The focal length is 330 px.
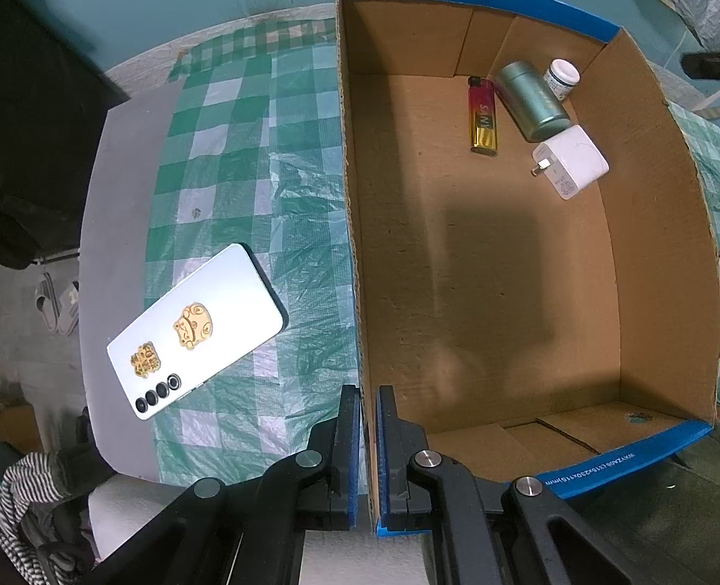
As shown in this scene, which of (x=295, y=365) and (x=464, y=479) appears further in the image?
(x=295, y=365)

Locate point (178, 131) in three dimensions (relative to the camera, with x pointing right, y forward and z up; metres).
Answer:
(-0.167, 0.244, 0.151)

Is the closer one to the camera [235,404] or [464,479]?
[464,479]

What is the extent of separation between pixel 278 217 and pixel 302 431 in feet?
0.51

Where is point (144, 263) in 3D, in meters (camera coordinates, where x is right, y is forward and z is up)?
(-0.180, 0.233, 0.026)

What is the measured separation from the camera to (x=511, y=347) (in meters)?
0.22

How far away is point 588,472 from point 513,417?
101mm

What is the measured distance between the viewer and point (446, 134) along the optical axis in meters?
0.23

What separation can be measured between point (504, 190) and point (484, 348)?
0.12 m

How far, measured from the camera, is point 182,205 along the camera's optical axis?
0.776ft

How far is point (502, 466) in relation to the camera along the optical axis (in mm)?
147

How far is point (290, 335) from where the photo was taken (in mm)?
224

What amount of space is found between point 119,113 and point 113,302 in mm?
215

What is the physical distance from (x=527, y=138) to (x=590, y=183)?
0.209 feet

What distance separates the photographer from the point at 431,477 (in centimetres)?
7.0

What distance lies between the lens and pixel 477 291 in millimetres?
222

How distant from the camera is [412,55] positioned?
21.6 centimetres

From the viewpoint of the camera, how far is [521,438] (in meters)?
0.18

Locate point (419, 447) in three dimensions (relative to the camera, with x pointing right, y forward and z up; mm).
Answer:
(17, 85, -44)

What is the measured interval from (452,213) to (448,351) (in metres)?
0.10
